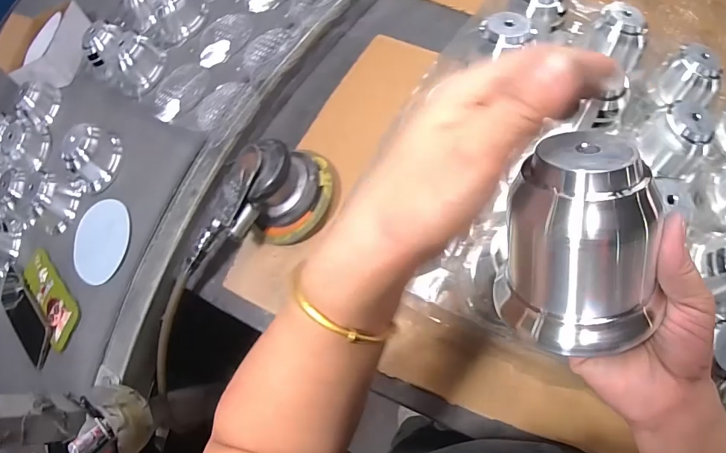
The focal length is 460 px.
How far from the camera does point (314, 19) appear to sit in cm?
65.4

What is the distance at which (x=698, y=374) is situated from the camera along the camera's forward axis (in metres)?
0.173

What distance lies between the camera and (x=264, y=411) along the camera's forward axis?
9.33 inches

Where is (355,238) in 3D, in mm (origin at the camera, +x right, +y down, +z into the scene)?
(-3, 5, 190)

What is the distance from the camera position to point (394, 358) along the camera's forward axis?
0.496 m

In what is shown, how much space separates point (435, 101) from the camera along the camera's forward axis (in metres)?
0.180

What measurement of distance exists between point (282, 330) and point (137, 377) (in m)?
0.477

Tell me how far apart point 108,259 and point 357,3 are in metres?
0.512

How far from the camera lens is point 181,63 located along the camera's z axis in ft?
2.134

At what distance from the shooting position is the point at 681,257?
0.555 feet

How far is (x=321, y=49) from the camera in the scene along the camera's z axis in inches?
25.09

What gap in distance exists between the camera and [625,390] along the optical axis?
186 millimetres

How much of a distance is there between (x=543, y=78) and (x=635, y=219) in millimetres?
78

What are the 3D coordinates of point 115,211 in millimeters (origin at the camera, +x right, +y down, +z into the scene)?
(-357, -33, 585)

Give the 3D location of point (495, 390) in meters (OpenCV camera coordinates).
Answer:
(0.138, 0.177, 0.459)
